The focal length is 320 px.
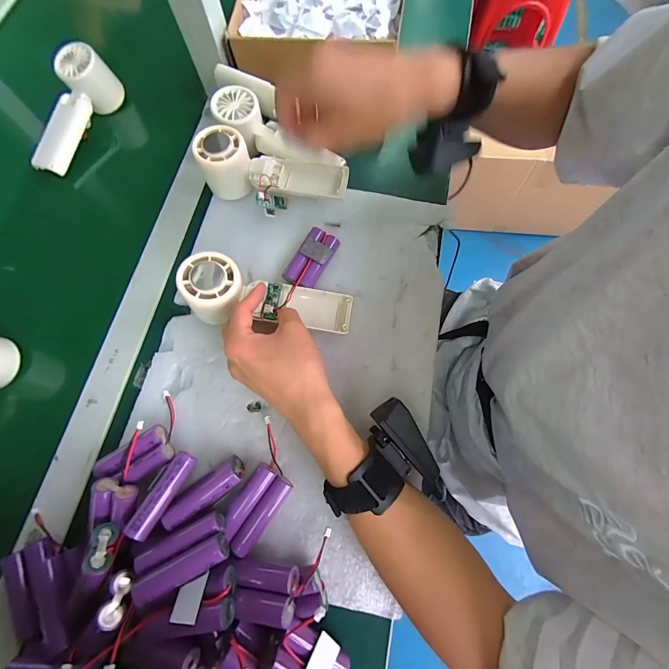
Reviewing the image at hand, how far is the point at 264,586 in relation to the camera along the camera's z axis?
0.241 metres

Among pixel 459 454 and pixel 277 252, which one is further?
pixel 459 454

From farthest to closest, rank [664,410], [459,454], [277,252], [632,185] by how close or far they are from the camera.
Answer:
[459,454] > [277,252] > [632,185] > [664,410]

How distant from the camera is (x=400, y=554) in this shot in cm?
22.4

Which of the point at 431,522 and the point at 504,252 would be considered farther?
the point at 504,252

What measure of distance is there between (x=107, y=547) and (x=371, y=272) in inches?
12.89

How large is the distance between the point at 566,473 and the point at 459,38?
703mm

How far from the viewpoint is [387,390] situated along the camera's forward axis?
311mm

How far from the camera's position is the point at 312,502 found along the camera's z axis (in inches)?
11.17

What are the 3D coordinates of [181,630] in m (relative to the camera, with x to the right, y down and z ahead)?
(-0.106, 0.206, 0.222)

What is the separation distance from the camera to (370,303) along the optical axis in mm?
341

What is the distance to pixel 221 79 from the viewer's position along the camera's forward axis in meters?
0.386

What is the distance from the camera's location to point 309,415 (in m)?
0.241

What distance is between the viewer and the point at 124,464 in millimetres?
280

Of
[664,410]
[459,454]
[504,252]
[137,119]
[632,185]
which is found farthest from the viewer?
[504,252]

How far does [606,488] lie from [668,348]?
85 mm

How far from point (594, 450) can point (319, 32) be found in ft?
1.674

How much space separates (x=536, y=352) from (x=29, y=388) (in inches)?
20.83

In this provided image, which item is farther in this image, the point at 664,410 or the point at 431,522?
the point at 431,522

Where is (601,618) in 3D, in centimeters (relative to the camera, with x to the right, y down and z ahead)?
(15.8, 16.8, 18.9)

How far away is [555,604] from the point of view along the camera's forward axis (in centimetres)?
22.4

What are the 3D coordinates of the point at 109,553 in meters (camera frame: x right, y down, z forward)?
(-0.167, 0.163, 0.238)

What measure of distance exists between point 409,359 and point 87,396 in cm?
32.9
